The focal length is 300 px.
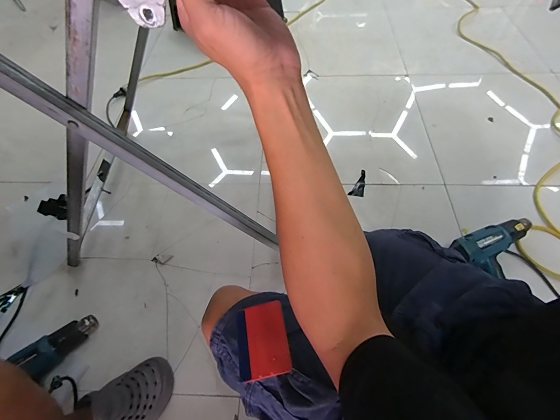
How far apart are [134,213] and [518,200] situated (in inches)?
47.33

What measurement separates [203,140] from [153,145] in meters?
0.186

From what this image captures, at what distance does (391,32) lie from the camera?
55.42 inches

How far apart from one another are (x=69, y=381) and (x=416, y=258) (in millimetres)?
783

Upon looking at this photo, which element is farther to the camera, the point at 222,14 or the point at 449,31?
the point at 449,31

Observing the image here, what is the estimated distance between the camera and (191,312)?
766 millimetres

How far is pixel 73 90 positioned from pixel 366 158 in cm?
85.8

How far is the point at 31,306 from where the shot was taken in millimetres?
798

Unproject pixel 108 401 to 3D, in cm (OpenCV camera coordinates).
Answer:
(-34.6, 38.5, 59.6)

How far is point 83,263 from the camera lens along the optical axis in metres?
0.865

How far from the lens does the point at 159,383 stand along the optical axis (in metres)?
0.637

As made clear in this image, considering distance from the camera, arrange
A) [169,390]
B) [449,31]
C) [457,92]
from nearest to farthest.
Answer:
1. [169,390]
2. [457,92]
3. [449,31]

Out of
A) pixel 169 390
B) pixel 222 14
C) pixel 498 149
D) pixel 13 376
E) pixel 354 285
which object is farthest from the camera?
pixel 498 149

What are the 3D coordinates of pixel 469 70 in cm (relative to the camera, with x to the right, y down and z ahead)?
(86.0, -63.3, 134.3)

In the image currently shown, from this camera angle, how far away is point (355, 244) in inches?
9.83

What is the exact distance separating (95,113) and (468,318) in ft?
4.743

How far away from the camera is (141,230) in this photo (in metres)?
0.907

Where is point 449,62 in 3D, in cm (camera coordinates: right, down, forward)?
(77.5, -67.1, 135.1)

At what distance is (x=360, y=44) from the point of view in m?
1.407

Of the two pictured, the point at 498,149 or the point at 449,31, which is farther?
the point at 449,31

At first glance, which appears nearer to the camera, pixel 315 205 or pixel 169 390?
pixel 315 205

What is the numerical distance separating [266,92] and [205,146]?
0.989 meters

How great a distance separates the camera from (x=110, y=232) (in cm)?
91.6
